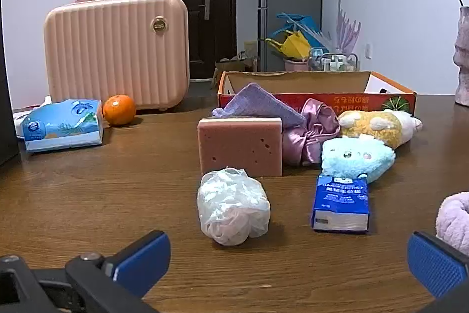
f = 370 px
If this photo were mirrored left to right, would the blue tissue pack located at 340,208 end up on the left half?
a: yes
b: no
a
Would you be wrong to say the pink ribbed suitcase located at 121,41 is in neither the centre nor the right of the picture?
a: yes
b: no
b
